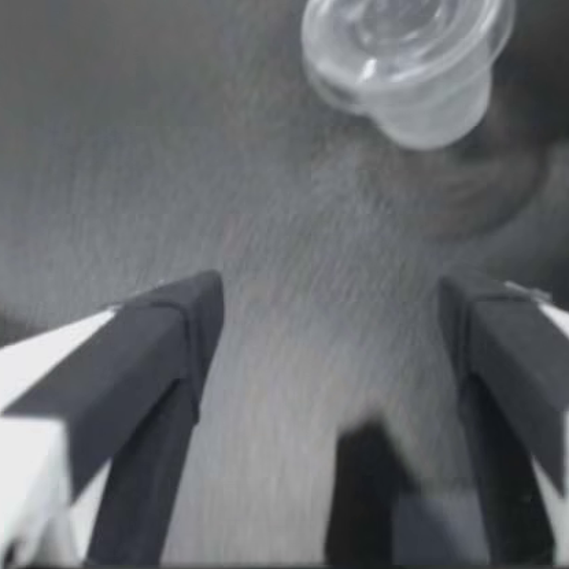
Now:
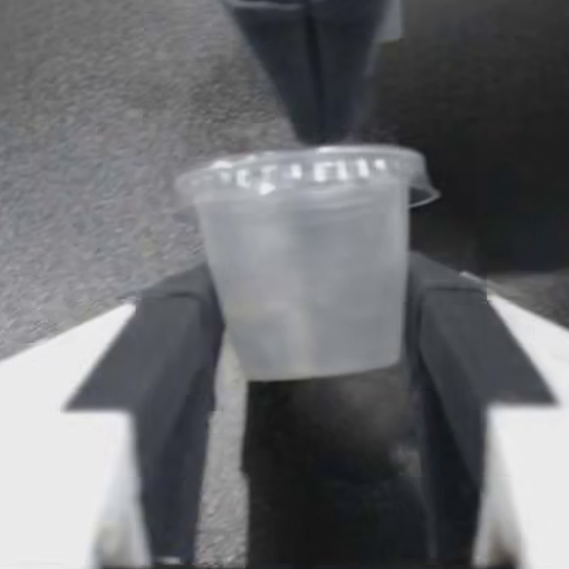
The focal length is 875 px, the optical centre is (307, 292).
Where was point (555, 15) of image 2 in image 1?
out of view
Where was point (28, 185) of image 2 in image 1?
[168, 63]
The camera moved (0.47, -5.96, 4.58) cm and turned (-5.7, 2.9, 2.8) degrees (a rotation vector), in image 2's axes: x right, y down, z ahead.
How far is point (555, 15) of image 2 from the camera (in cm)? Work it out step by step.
In image 1: out of view, so can't triangulate
Estimated depth ≈ 16.6 cm
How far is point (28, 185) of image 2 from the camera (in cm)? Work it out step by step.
In image 1: (168, 63)
Lens distortion: small
With the camera's turn undone = (168, 63) rotated by (5.7, -2.9, -2.8) degrees = (103, -27)
Disparity in y = -27 - 185 = -212 px
Pixels from centre = -27 - 292 = -319 px
Depth = (focal length * move down - pixels from centre * move ahead) / disparity = (875 * (-5.96) - (-319) * 4.58) / (-212) = (-5215 - (-1461.02)) / (-212) = -3753.98 / (-212) = 17.7 cm
